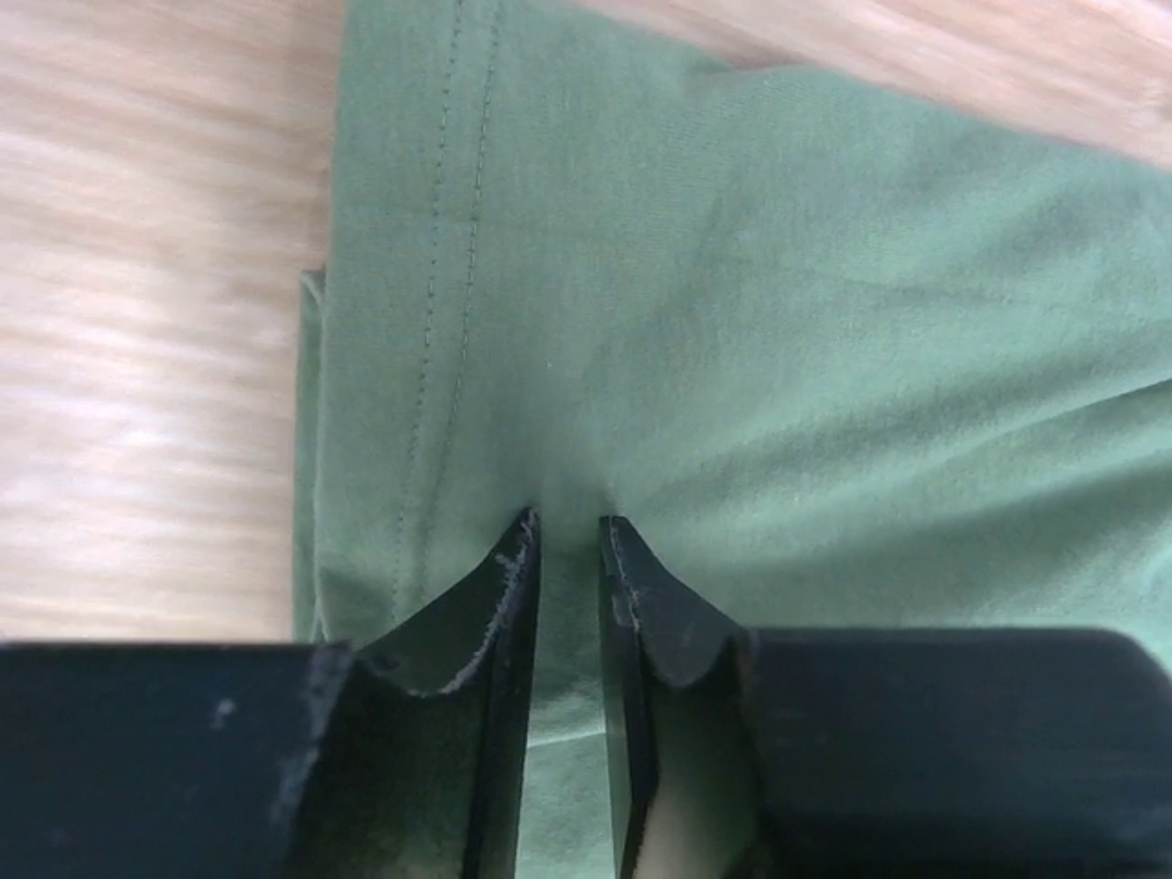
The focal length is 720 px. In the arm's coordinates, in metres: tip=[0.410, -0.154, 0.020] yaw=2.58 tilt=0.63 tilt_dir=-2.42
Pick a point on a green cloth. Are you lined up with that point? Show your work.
Green cloth: pixel (828, 328)
Going straight down, the gripper lands at: (570, 530)
Gap right in the image ≈ 0.054 m
Gap up in the image ≈ 0.040 m
Image right, in the arm's axes = (cos(yaw), sin(yaw)) = (cos(2.58), sin(2.58)) = (-0.846, 0.533)
Image up, in the arm's axes = (-sin(yaw), cos(yaw)) = (-0.533, -0.846)
Move = gap right × image right + gap up × image up = 0.054 × (-0.846, 0.533) + 0.040 × (-0.533, -0.846) = (-0.067, -0.005) m
Target = tip + move = (0.410, -0.154) + (-0.067, -0.005) = (0.343, -0.159) m
Distance to move = √((-0.067)² + (-0.005)²) = 0.067 m
Lined up (within 0.02 m)? 0.067 ≥ 0.02, so no
